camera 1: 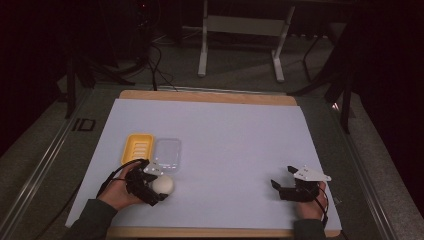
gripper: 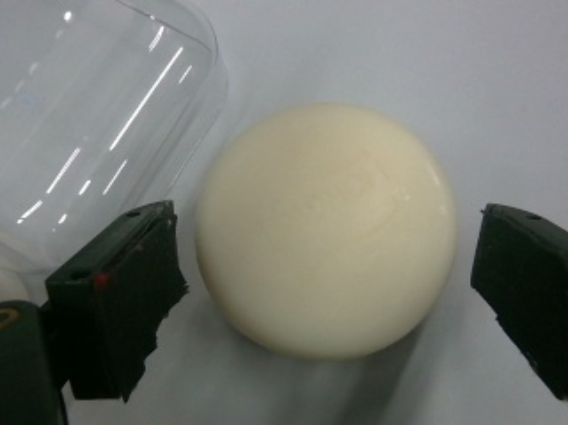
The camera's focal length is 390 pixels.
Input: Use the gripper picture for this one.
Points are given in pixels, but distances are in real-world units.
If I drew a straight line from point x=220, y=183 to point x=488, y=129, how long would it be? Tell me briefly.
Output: About 9.7 centimetres, straight-line.
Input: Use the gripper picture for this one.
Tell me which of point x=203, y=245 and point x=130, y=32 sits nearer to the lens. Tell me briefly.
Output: Point x=203, y=245, I think.
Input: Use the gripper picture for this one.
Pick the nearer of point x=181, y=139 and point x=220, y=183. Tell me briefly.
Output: Point x=220, y=183, it seems.
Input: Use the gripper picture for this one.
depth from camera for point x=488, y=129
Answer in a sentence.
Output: It's 13.2 centimetres away.
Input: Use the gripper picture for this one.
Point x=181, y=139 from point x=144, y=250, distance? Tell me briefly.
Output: About 6.5 centimetres apart.
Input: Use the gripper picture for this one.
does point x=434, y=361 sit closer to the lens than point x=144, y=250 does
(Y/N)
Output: N
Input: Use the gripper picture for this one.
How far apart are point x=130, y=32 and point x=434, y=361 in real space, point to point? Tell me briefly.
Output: Estimated: 15.4 centimetres.
